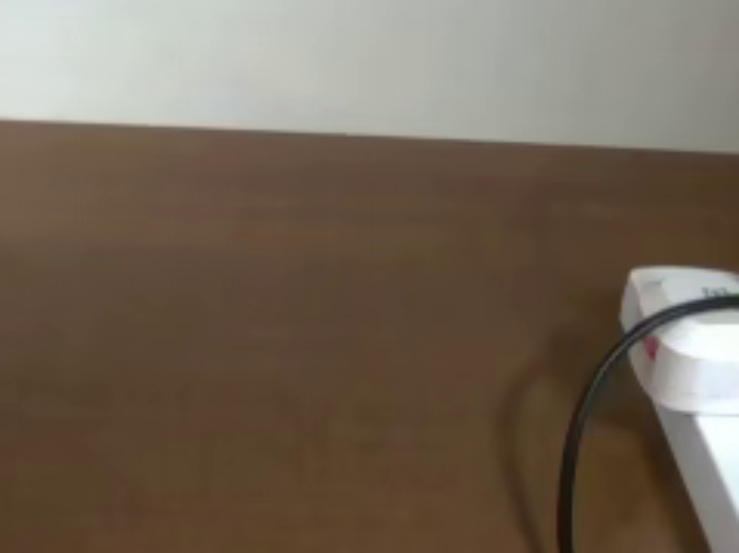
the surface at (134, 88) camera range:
0.609 m.
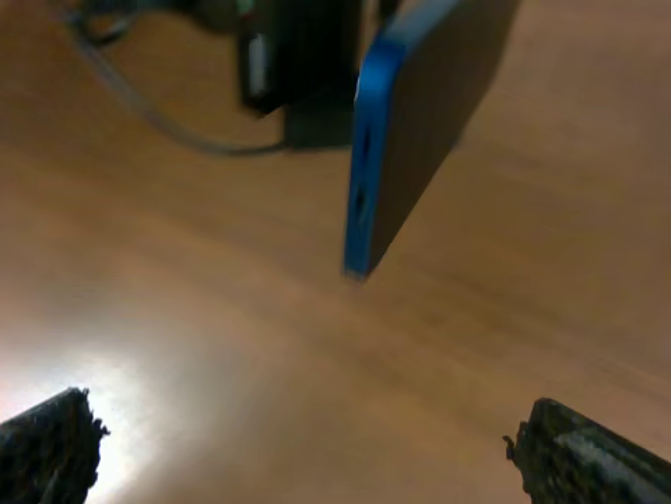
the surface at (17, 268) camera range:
0.538 m.
